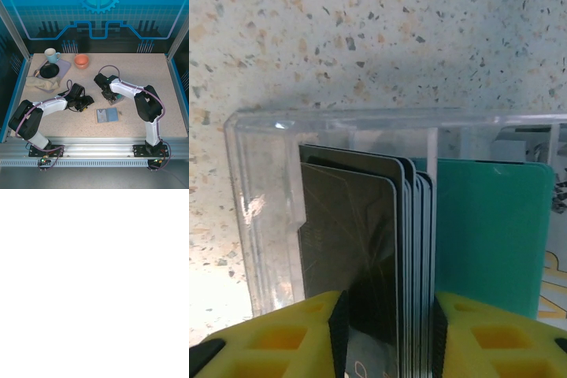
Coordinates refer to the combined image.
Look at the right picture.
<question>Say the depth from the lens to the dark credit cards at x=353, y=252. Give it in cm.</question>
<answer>8.5 cm</answer>
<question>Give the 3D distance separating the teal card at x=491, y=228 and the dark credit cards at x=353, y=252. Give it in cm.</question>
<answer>4.1 cm</answer>
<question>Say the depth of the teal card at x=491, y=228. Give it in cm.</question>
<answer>9.0 cm</answer>
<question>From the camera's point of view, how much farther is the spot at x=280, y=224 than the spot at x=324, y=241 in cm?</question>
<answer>2.3 cm</answer>
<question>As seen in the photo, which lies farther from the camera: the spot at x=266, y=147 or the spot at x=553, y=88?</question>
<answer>the spot at x=553, y=88</answer>
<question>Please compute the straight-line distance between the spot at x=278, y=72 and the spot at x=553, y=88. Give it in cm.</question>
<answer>12.7 cm</answer>
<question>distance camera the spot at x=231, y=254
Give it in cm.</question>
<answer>11.5 cm</answer>
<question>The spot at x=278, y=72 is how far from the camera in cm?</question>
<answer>10.7 cm</answer>
